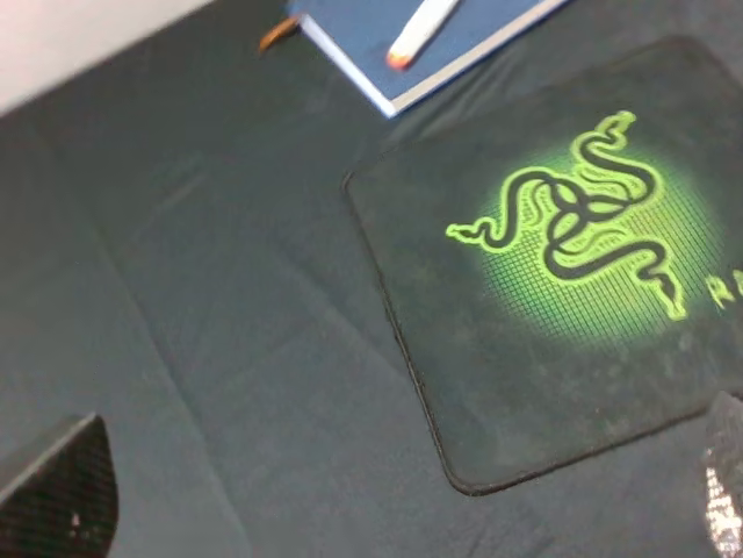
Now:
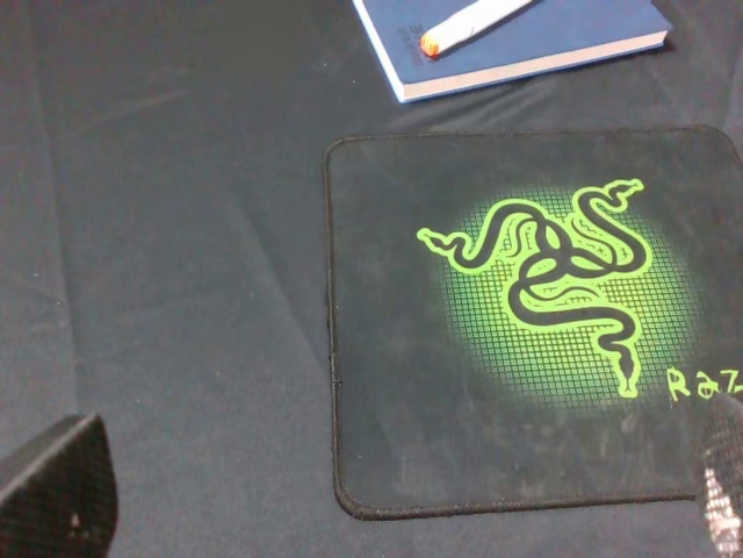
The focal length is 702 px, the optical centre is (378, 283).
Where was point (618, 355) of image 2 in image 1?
[658, 282]
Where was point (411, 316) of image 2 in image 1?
[464, 307]
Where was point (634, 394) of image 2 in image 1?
[683, 313]
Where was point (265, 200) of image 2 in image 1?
[306, 246]
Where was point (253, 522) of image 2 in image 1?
[391, 525]
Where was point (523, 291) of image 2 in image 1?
[555, 252]
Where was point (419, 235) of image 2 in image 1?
[448, 232]
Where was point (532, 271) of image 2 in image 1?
[558, 231]
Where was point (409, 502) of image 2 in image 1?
[515, 468]
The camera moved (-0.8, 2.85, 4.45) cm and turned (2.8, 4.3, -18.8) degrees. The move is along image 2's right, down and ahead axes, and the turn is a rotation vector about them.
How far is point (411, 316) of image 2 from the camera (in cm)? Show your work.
Match in image 1: (464, 307)
Lens distortion: small
Without the rotation = (464, 307) rotated by (-2.8, -4.3, 18.8) degrees = (394, 358)
Disparity in y = 358 − 316 = 42 px
Pixels from centre = 358 − 283 = 75 px
Depth = (focal length × move down − pixels from centre × move ahead) / disparity = (702 × 2.85 − 75 × 4.45) / 42 = (2000.7 − 333.75) / 42 = 1666.95 / 42 = 39.7 cm
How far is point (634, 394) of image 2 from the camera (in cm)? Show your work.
Match in image 1: (683, 313)
Lens distortion: small
Without the rotation = (683, 313) rotated by (-2.8, -4.3, 18.8) degrees = (594, 432)
Disparity in x = 594 − 634 = -40 px
Pixels from centre = 594 − 378 = 216 px
Depth = (focal length × move right − pixels from centre × move ahead) / disparity = (702 × (-0.8) − 216 × 4.45) / (-40) = (-561.6 − 961.2) / (-40) = -1522.8 / (-40) = 38.1 cm
